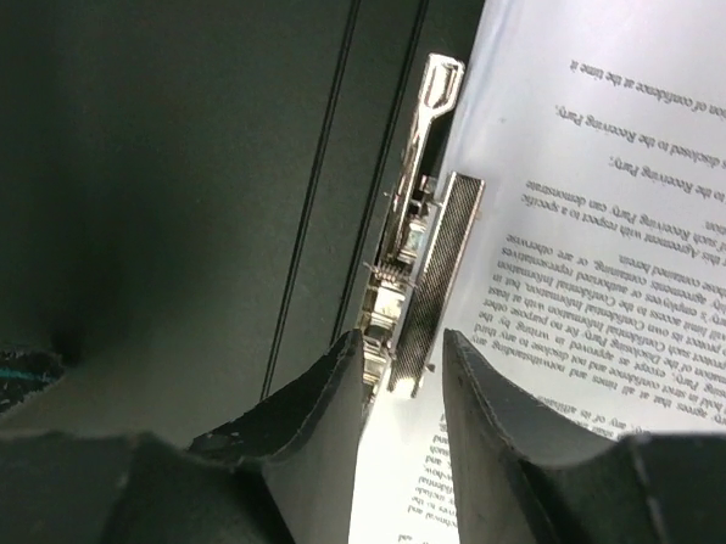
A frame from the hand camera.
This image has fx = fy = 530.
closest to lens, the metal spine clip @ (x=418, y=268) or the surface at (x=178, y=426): metal spine clip @ (x=418, y=268)
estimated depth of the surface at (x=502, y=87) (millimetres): 152
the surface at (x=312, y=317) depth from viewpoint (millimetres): 183
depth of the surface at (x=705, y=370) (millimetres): 155
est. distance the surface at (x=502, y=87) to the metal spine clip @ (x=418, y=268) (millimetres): 59
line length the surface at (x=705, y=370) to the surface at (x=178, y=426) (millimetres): 186
